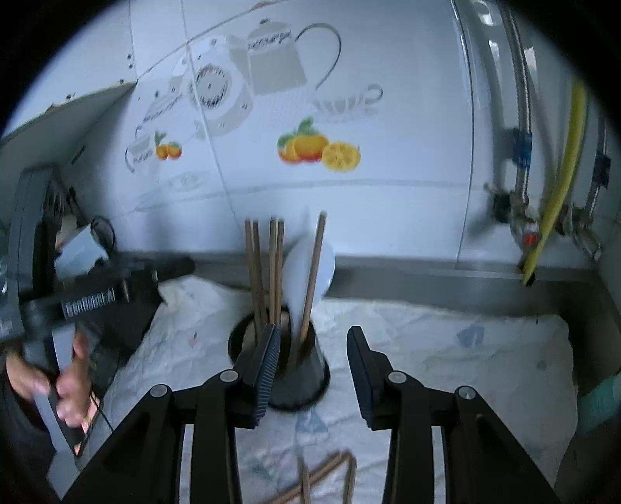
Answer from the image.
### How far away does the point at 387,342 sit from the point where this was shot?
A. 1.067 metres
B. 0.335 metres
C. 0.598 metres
B

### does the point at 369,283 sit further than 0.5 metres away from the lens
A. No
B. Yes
A

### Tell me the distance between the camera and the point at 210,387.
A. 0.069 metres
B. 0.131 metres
A

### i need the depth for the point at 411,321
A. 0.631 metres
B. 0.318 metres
B

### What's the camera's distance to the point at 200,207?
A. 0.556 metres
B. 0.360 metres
B

